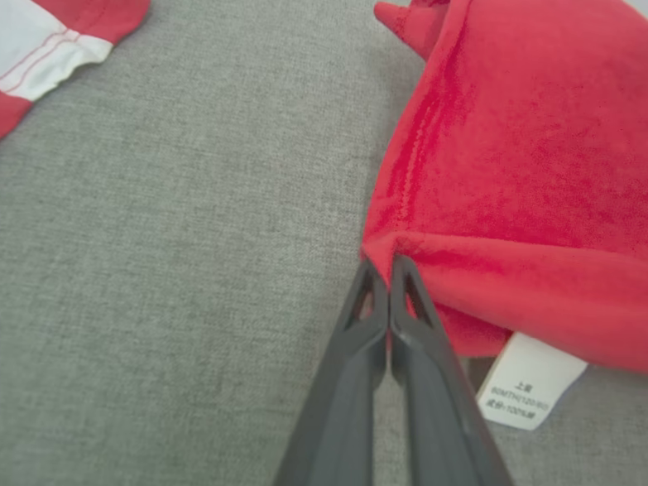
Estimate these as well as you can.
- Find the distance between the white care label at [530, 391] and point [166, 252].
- 12.5 centimeters
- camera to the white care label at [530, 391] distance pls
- 11.9 centimeters
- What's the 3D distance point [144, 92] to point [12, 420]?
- 11.9 centimeters
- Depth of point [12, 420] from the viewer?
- 10.8 centimeters
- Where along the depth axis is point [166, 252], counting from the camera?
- 13.4 centimeters
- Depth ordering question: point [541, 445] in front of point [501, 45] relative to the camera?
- yes
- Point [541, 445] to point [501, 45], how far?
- 14.7 centimeters
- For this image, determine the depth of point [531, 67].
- 14.6 centimeters
